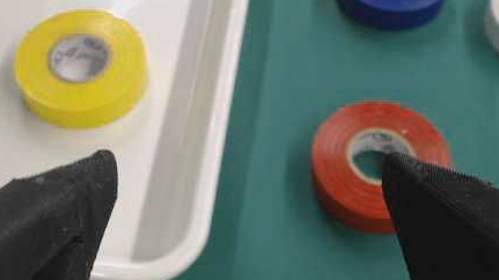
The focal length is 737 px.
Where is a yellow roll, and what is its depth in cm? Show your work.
Position in the image: (82, 66)
Edges: (15, 68), (146, 68)
Span in pixels = 146 - 15 = 131 px
Physical span ≈ 7.4 cm
Distance from the camera = focal length * physical span / span in pixels = 737 * 7.4 / 131 = 41.6 cm
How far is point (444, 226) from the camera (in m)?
0.128
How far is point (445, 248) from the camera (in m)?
0.129
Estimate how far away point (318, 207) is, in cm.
39.7
